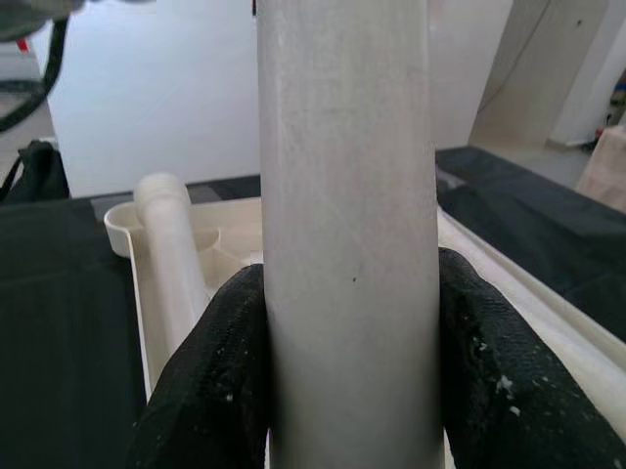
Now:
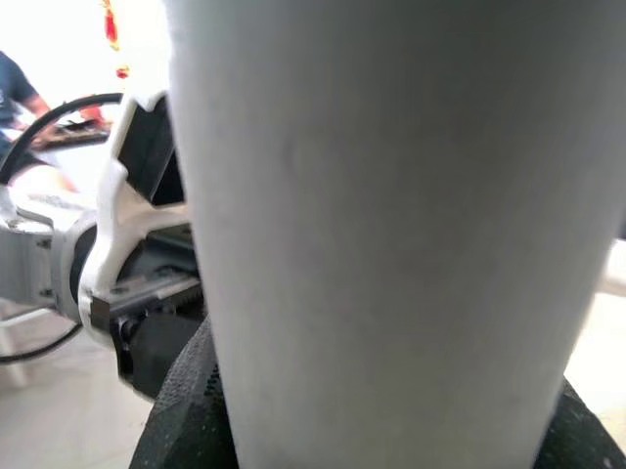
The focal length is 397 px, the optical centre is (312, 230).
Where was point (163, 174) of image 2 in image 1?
out of view
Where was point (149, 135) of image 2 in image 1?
out of view
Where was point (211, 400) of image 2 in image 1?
moved
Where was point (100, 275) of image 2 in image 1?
out of view
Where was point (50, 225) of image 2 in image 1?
out of view
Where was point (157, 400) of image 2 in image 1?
on the gripper
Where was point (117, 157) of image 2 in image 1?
out of view
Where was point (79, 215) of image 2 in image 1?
out of view
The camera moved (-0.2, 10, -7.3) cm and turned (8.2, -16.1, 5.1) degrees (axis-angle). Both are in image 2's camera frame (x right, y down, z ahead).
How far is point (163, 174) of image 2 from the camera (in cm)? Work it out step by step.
Same point in image 1: out of view, so can't triangulate
Depth by eye ≈ 13.8 cm
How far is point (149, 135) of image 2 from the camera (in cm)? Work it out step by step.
Same point in image 1: out of view, so can't triangulate
Depth by eye ≈ 12.9 cm
